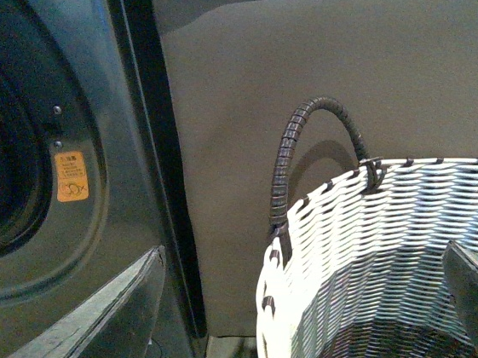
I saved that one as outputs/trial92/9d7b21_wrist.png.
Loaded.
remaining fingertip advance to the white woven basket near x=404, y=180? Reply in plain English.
Something like 0.227 m.
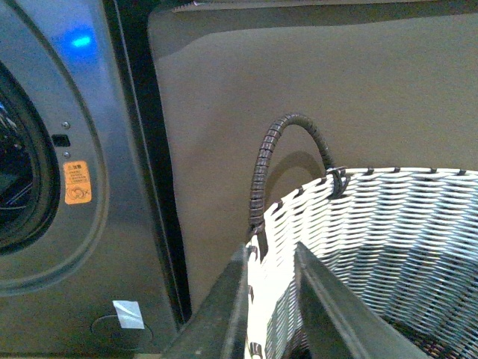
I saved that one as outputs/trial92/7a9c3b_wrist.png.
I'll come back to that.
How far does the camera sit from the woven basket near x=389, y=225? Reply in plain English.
I'd say 0.385 m.
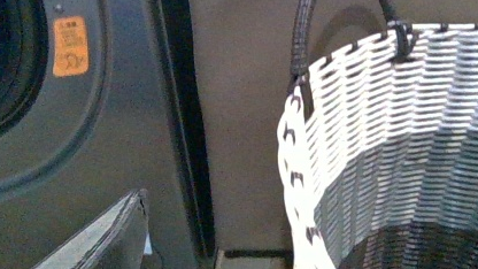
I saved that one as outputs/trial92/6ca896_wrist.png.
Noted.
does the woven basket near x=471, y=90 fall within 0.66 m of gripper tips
Yes.
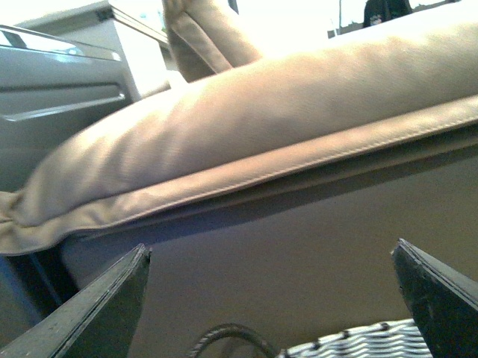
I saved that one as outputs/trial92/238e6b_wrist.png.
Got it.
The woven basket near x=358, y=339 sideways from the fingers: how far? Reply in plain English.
Just about 0.124 m right.
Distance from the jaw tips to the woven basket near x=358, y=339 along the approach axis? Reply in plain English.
Something like 0.120 m.
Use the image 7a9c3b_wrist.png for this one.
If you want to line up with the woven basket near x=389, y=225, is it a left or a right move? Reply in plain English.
Right, judging by the image.
